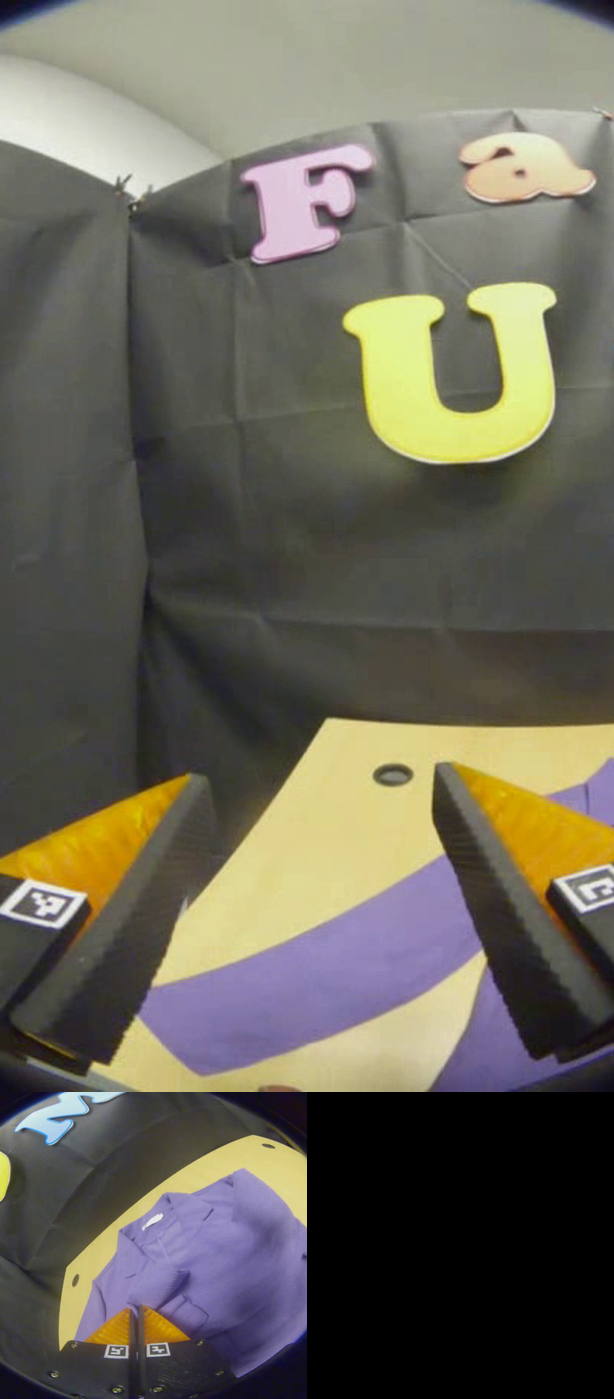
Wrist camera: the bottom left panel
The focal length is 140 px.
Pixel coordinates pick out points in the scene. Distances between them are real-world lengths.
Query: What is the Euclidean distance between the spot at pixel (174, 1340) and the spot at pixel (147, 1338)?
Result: ~1.9cm
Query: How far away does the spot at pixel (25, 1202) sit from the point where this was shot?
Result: ~30.9cm
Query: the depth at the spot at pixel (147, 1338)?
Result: ~7.7cm
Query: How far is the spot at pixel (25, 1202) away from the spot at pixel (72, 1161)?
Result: ~25.8cm
